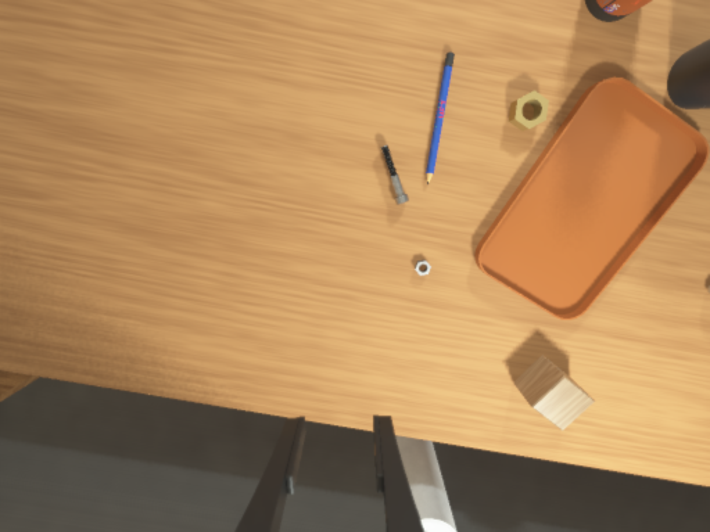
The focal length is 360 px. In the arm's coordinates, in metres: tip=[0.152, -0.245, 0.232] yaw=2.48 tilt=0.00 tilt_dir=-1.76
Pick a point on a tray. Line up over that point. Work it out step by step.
Tray: at (591, 198)
Going straight down, the gripper lands at: (352, 256)
Gap right in the picture ≈ 0.271 m
Gap up in the picture ≈ 0.061 m
Picture right, in the arm's axes = (cos(yaw), sin(yaw)) = (cos(2.48), sin(2.48)) = (-0.789, 0.614)
Picture up, in the arm's axes = (-sin(yaw), cos(yaw)) = (-0.614, -0.789)
Move = gap right × picture right + gap up × picture up = 0.271 × (-0.789, 0.614) + 0.061 × (-0.614, -0.789) = (-0.251, 0.118) m
New position = tip + move = (0.152, -0.245) + (-0.251, 0.118) = (-0.099, -0.127) m
Length of the move = √((-0.251)² + 0.118²) = 0.277 m
Already lined up (within 0.02 m)? 0.277 ≥ 0.02, so no
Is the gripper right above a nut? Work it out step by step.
Nut: at (422, 272)
Going straight down, the gripper lands at: (352, 256)
Gap right in the picture ≈ 0.081 m
Gap up in the picture ≈ -0.019 m
Picture right, in the arm's axes = (cos(yaw), sin(yaw)) = (cos(2.48), sin(2.48)) = (-0.789, 0.614)
Picture up, in the arm's axes = (-sin(yaw), cos(yaw)) = (-0.614, -0.789)
Move = gap right × picture right + gap up × picture up = 0.081 × (-0.789, 0.614) + (-0.019) × (-0.614, -0.789) = (-0.052, 0.065) m
New position = tip + move = (0.152, -0.245) + (-0.052, 0.065) = (0.100, -0.180) m
Length of the move = √((-0.052)² + 0.065²) = 0.083 m
Lined up (within 0.02 m)? 0.083 ≥ 0.02, so no
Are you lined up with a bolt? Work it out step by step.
Bolt: at (394, 178)
Going straight down, the gripper lands at: (352, 256)
Gap right in the picture ≈ 0.048 m
Gap up in the picture ≈ 0.089 m
Picture right, in the arm's axes = (cos(yaw), sin(yaw)) = (cos(2.48), sin(2.48)) = (-0.789, 0.614)
Picture up, in the arm's axes = (-sin(yaw), cos(yaw)) = (-0.614, -0.789)
Move = gap right × picture right + gap up × picture up = 0.048 × (-0.789, 0.614) + 0.089 × (-0.614, -0.789) = (-0.093, -0.041) m
New position = tip + move = (0.152, -0.245) + (-0.093, -0.041) = (0.059, -0.286) m
Length of the move = √((-0.093)² + (-0.041)²) = 0.102 m
Lined up (within 0.02 m)? 0.102 ≥ 0.02, so no
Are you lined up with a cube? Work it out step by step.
Cube: at (552, 392)
Going straight down, the gripper lands at: (352, 256)
Gap right in the picture ≈ 0.225 m
Gap up in the picture ≈ -0.153 m
Picture right, in the arm's axes = (cos(yaw), sin(yaw)) = (cos(2.48), sin(2.48)) = (-0.789, 0.614)
Picture up, in the arm's axes = (-sin(yaw), cos(yaw)) = (-0.614, -0.789)
Move = gap right × picture right + gap up × picture up = 0.225 × (-0.789, 0.614) + (-0.153) × (-0.614, -0.789) = (-0.084, 0.259) m
New position = tip + move = (0.152, -0.245) + (-0.084, 0.259) = (0.068, 0.014) m
Length of the move = √((-0.084)² + 0.259²) = 0.272 m
Lined up (within 0.02 m)? 0.272 ≥ 0.02, so no
